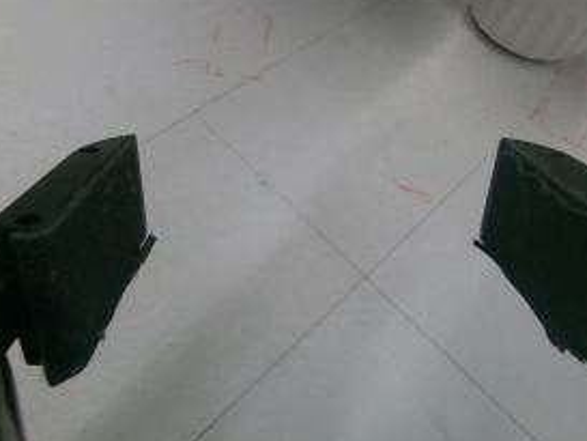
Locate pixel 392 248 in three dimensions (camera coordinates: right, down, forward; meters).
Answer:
(0.035, 0.010, 0.165)

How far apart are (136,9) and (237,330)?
155 millimetres

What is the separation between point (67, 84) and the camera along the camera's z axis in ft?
0.601

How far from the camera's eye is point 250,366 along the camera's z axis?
139mm

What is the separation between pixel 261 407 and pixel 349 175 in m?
0.089

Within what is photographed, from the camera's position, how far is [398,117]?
0.197m

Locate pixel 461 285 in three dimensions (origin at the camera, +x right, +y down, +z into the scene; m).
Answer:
(0.057, 0.022, 0.162)

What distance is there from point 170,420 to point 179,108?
0.376ft

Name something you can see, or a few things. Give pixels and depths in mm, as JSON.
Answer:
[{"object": "cup", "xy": [560, 1], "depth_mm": 191}]

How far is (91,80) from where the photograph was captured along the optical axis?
18.5 centimetres

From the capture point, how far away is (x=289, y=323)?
14.8cm

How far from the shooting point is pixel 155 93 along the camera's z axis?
0.612 ft

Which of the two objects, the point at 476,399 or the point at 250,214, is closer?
the point at 476,399

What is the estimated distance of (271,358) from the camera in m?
0.141

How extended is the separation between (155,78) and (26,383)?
4.81 inches

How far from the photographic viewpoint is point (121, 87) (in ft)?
0.610

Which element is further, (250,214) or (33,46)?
(33,46)
